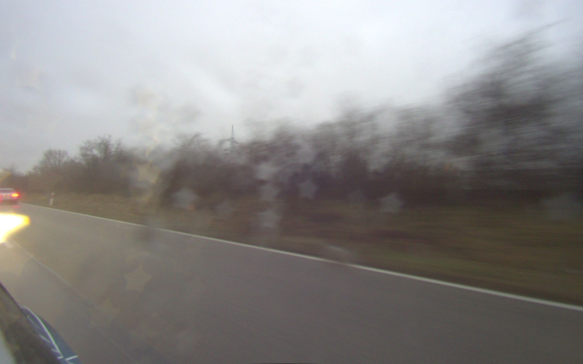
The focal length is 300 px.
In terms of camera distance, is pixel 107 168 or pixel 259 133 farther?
pixel 107 168

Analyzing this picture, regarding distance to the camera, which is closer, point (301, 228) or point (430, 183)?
point (430, 183)

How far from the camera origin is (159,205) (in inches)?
721

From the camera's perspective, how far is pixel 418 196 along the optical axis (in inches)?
360

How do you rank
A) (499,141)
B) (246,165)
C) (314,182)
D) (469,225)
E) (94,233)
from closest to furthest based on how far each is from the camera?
1. (469,225)
2. (499,141)
3. (94,233)
4. (314,182)
5. (246,165)

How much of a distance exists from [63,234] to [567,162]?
1421 cm

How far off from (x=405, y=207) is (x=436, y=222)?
3.64ft

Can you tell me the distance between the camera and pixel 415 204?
901 centimetres

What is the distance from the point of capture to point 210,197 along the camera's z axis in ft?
52.5

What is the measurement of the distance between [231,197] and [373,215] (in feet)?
26.1

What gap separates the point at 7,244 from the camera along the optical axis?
804cm

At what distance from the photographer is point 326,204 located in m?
10.9

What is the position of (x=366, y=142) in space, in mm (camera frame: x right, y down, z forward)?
(2936, -1371, 11177)

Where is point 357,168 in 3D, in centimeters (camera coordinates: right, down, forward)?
(259, -46, 1107)

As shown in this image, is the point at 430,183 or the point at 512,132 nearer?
the point at 512,132

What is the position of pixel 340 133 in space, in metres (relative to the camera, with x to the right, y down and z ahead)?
(1.96, -1.68, 11.11)

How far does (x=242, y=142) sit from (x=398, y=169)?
9975 millimetres

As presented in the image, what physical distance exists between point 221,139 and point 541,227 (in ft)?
57.0

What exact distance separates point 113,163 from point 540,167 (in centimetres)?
2956

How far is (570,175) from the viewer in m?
7.01

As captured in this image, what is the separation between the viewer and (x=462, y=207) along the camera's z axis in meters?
8.17

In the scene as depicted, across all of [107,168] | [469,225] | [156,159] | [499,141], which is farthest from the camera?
[107,168]

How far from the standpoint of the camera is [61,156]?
5379 centimetres
